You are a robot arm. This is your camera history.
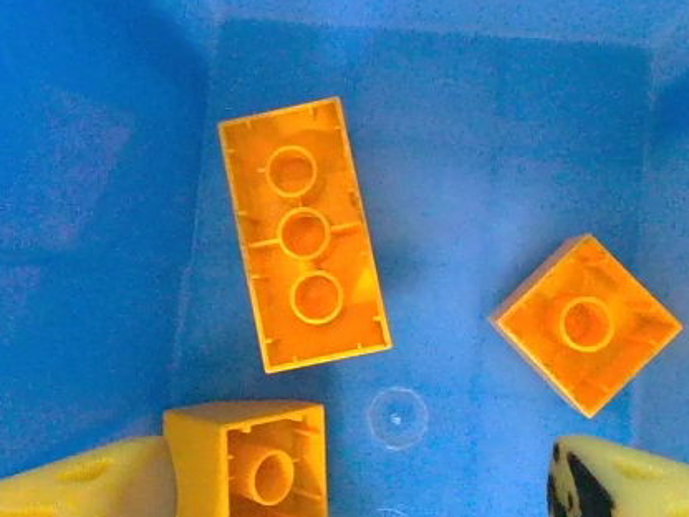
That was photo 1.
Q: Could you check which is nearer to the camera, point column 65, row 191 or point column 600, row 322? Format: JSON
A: {"estimate": "point column 65, row 191"}
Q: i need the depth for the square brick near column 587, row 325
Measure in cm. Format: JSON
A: {"estimate_cm": 16.1}
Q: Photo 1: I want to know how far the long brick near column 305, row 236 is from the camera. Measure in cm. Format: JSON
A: {"estimate_cm": 16.4}
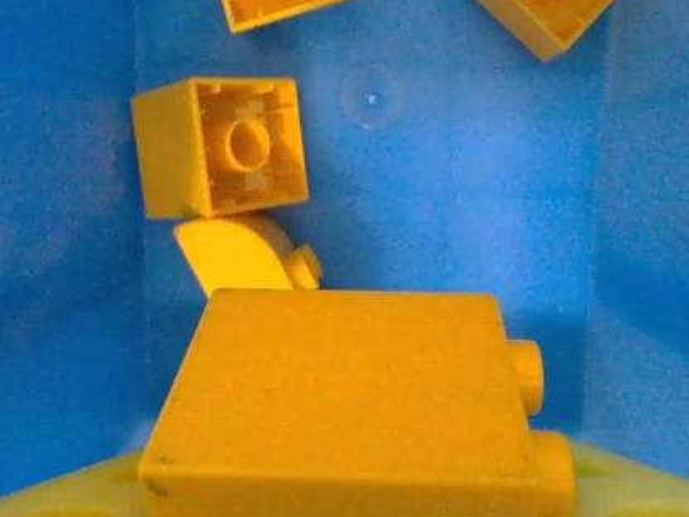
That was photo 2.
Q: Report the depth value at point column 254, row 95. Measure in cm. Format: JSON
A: {"estimate_cm": 16.0}
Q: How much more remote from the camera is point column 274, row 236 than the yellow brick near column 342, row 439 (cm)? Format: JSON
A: {"estimate_cm": 9.0}
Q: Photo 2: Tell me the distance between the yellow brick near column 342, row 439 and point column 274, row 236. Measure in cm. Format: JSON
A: {"estimate_cm": 9.5}
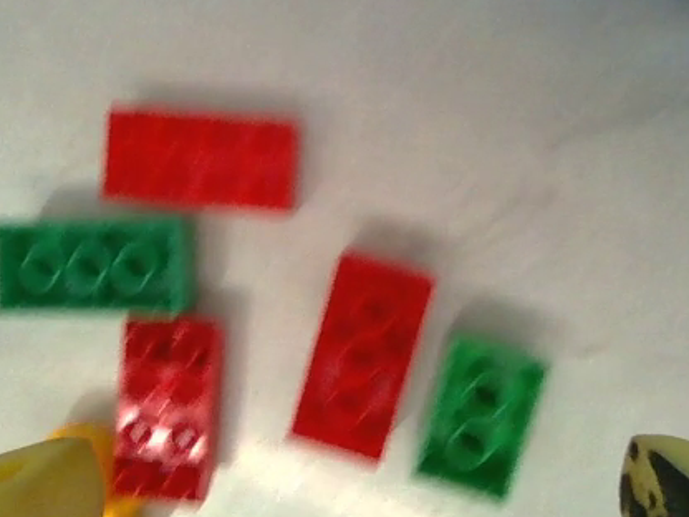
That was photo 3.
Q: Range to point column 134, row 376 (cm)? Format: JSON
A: {"estimate_cm": 22.1}
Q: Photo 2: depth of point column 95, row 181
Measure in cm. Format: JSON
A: {"estimate_cm": 14.9}
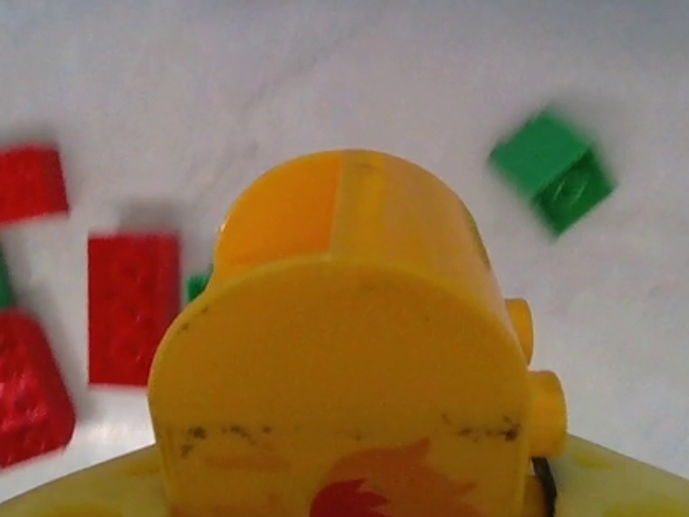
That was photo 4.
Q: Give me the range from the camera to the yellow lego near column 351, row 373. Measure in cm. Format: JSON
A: {"estimate_cm": 6.3}
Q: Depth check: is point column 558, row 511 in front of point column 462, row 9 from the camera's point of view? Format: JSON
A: {"estimate": true}
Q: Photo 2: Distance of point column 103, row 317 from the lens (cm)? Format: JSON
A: {"estimate_cm": 15.6}
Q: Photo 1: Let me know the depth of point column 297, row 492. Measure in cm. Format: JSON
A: {"estimate_cm": 17.1}
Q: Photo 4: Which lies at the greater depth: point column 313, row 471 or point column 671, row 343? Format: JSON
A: {"estimate": "point column 671, row 343"}
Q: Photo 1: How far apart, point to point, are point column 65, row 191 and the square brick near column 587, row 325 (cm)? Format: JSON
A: {"estimate_cm": 12.2}
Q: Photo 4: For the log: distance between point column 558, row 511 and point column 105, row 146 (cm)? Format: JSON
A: {"estimate_cm": 25.8}
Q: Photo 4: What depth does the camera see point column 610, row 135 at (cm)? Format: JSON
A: {"estimate_cm": 25.6}
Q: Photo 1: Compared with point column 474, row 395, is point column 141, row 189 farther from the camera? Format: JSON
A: {"estimate": false}
